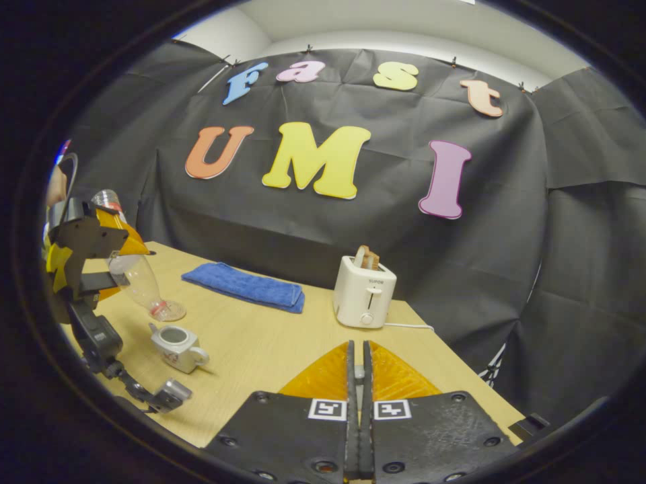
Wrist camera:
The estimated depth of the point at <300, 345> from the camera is 15.3 in.
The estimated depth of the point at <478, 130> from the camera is 21.7 in.
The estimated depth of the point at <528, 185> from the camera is 19.7 in.
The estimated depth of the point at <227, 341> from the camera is 13.4 in.
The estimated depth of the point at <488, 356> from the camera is 21.3 in.
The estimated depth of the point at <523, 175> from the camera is 19.9 in.
